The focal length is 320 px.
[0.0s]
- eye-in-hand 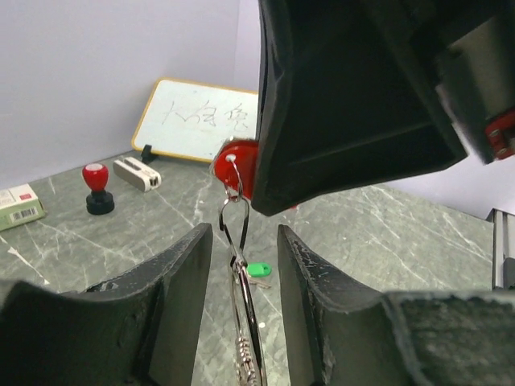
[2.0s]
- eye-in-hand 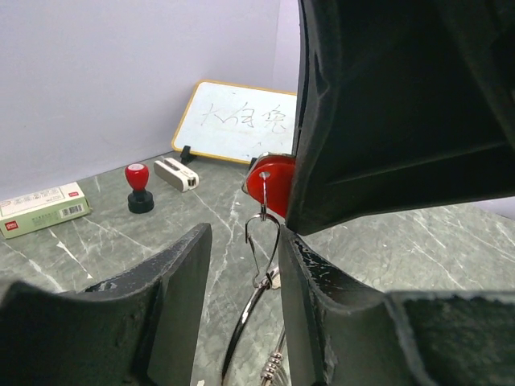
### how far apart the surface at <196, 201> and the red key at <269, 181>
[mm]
456

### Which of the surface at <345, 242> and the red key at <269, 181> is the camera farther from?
surface at <345, 242>

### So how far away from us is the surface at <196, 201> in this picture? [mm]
555

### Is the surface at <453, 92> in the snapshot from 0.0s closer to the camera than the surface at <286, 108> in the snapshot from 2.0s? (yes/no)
Yes

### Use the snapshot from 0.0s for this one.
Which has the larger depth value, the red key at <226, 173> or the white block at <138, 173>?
white block

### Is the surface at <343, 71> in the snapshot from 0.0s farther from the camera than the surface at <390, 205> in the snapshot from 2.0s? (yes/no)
No

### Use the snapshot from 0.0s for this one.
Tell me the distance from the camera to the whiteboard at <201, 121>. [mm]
691

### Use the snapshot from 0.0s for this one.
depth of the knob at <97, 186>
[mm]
475

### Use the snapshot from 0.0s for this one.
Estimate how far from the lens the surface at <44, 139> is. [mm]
576

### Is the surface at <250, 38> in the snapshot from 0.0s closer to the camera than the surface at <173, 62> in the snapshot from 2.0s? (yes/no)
No

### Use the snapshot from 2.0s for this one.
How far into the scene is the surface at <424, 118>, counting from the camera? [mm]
73

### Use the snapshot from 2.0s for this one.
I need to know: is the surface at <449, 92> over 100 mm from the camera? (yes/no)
No

